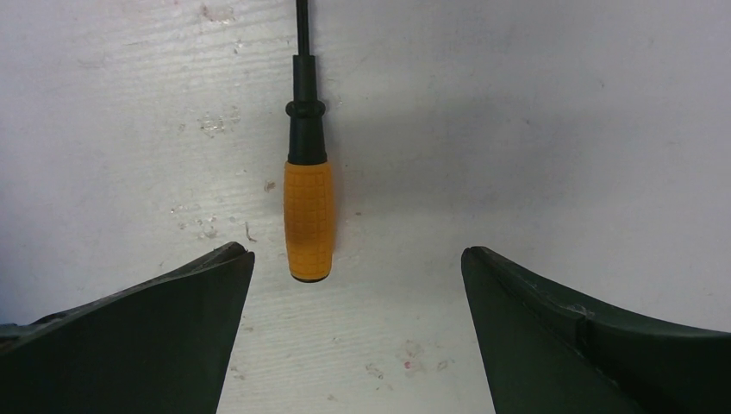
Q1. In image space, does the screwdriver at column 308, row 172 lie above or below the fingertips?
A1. Above.

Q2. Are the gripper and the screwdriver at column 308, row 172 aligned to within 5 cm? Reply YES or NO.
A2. YES.

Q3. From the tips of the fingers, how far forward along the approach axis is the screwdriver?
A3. 2.7 cm.

